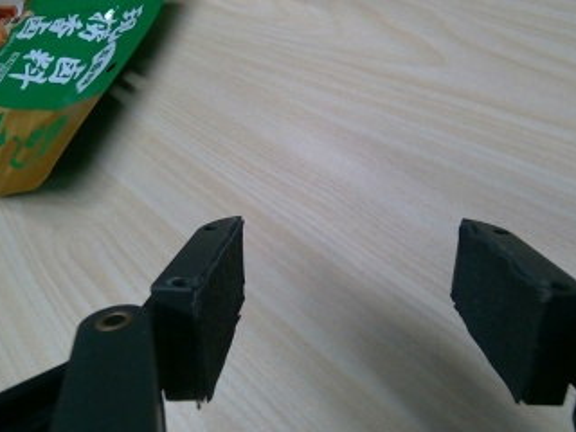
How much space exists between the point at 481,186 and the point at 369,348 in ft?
0.24

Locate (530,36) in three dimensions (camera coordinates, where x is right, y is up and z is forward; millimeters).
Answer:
(106, 78, 163)

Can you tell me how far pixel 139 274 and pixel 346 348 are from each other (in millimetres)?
94

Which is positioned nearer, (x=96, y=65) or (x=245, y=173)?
(x=245, y=173)

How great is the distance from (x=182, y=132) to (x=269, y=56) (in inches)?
2.39

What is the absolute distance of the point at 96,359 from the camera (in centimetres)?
5.8

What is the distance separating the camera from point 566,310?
6.3 centimetres

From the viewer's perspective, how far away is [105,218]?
0.19 meters

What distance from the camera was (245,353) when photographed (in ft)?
0.46

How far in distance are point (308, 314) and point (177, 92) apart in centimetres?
14.5

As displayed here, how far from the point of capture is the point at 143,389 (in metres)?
0.05

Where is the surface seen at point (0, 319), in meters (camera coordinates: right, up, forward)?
(-0.130, -0.047, 0.184)

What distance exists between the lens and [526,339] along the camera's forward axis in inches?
2.69

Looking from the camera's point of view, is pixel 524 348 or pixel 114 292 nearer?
pixel 524 348

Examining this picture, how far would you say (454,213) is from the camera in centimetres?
14.0

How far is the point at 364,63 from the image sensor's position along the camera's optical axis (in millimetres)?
186

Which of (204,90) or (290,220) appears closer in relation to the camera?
(290,220)
